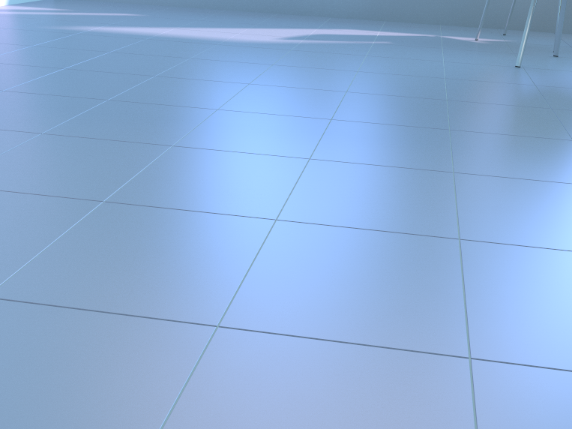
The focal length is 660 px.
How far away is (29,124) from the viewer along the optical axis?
72.7 inches

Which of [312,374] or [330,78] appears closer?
[312,374]

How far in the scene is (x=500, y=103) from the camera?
7.47ft

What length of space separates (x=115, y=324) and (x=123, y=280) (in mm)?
127

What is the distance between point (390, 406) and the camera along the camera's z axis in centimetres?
79

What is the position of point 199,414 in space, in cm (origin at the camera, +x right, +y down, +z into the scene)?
(-10, 23, 78)

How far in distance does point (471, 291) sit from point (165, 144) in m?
0.95

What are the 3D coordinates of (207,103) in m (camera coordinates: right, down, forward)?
(-0.25, -0.35, 2.12)

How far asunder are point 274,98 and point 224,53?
841mm

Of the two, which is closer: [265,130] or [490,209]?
[490,209]

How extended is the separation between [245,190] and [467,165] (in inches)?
22.9

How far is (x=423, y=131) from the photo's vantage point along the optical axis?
1909 mm

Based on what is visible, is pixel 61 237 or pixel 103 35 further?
pixel 103 35

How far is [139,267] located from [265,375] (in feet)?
1.17

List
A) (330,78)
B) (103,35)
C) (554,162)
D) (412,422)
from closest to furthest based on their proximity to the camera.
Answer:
(412,422) < (554,162) < (330,78) < (103,35)

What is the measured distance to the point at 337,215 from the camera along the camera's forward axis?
132 cm

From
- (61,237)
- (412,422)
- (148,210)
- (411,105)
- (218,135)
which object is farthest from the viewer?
(411,105)

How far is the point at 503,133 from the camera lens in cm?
192

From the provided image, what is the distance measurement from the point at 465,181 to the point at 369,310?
2.12 ft

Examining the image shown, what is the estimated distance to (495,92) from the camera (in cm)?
243

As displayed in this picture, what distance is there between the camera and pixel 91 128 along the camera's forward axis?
1827 mm

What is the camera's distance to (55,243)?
3.87ft

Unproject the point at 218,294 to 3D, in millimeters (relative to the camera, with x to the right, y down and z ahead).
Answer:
(-103, 123, 1029)
